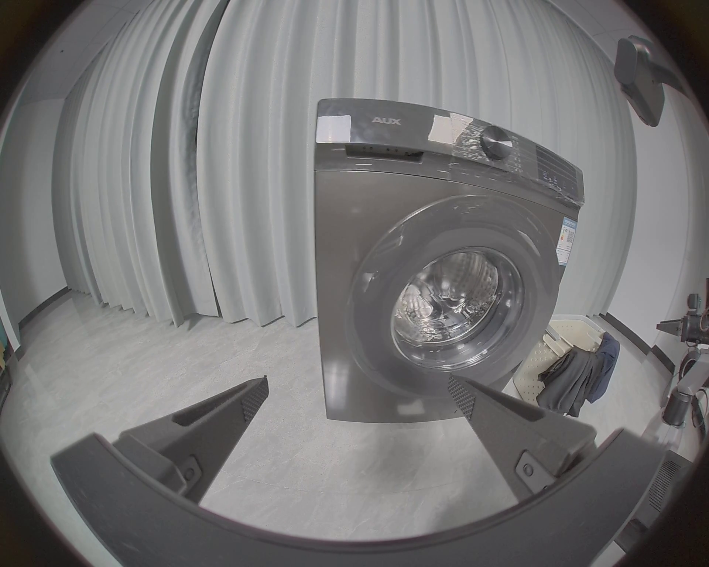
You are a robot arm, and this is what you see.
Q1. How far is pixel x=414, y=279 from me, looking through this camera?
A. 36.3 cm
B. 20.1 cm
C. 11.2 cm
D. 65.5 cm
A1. A

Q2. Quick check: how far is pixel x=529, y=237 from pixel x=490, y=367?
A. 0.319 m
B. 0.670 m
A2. A

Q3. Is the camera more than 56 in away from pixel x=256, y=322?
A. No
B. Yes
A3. A

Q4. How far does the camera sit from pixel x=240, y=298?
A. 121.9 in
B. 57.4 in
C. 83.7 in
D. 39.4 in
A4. D

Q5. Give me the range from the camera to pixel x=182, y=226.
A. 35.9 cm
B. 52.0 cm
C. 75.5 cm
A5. C

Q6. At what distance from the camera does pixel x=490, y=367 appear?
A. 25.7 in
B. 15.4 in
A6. B

